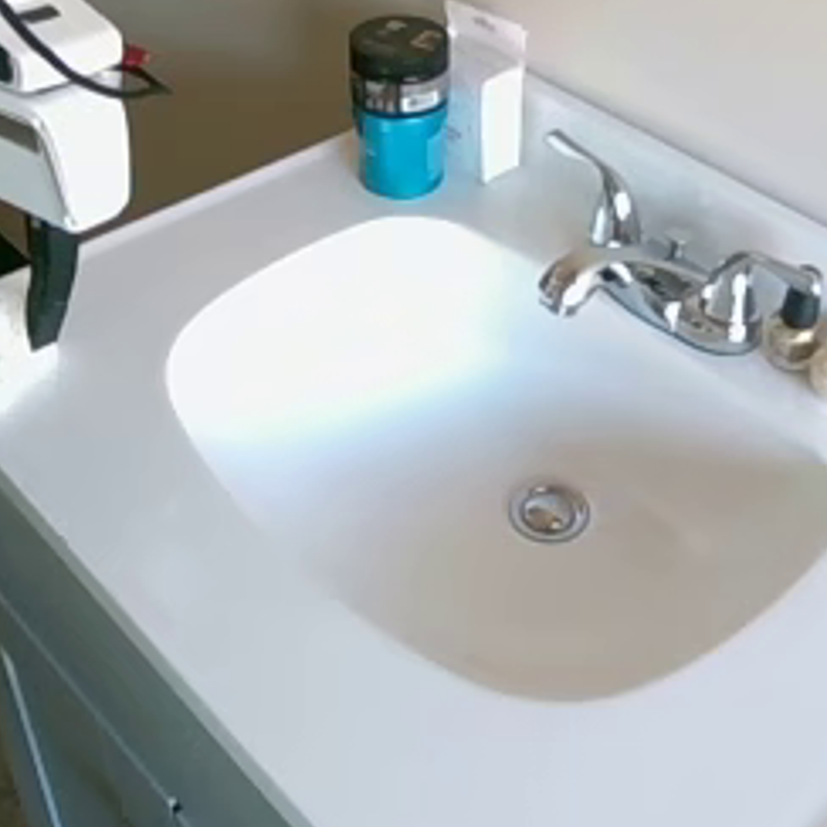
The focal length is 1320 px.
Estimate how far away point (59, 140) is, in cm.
66.6
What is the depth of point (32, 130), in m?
0.69
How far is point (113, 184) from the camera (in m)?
0.70
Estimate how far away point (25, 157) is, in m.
0.69
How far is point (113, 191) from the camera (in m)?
0.70
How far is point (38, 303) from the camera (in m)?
0.74
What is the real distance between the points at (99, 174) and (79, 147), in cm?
2.0
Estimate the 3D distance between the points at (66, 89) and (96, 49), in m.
0.03
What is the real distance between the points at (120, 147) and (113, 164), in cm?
1.0
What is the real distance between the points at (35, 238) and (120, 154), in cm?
7.6
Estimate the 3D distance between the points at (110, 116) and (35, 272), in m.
0.11
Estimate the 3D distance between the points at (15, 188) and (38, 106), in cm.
6.7
